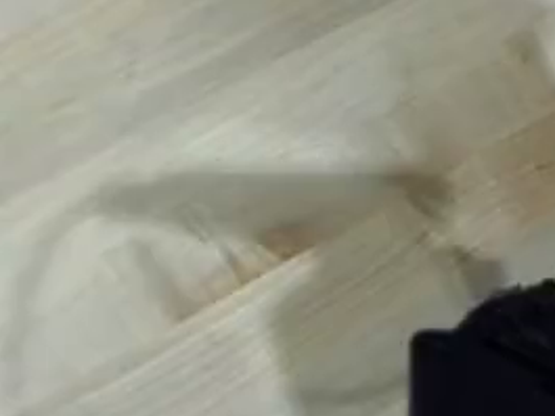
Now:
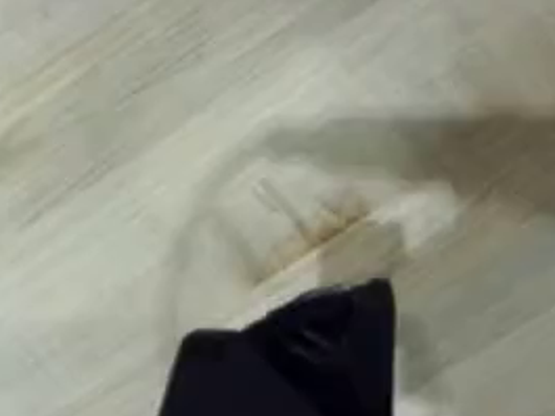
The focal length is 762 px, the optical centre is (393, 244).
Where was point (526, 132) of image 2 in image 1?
[465, 177]
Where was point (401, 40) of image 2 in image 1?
[345, 76]
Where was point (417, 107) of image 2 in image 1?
[359, 145]
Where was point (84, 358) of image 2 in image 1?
out of view
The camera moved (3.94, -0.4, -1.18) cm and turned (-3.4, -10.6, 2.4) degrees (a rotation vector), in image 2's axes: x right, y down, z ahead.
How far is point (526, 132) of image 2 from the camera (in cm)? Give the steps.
Same point in image 1: (465, 177)
Lens distortion: small
Corrected for the turn = (465, 177) rotated by (3.4, 10.6, -2.4) degrees = (609, 122)
Disparity in x = 609 - 526 = 83 px
Pixels from centre = 609 - 393 = 216 px
Depth = (focal length · move right - pixels from centre · move ahead) / disparity = (762 · 3.94 - 216 · (-1.18)) / 83 = (3002.28 - (-254.88)) / 83 = 3257.16 / 83 = 39.2 cm
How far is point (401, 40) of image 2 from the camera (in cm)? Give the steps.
Same point in image 1: (345, 76)
Lens distortion: small
Corrected for the turn = (345, 76) rotated by (3.4, 10.6, -2.4) degrees = (479, 26)
Disparity in x = 479 - 401 = 78 px
Pixels from centre = 479 - 393 = 86 px
Depth = (focal length · move right - pixels from centre · move ahead) / disparity = (762 · 3.94 - 86 · (-1.18)) / 78 = (3002.28 - (-101.48)) / 78 = 3103.76 / 78 = 39.8 cm
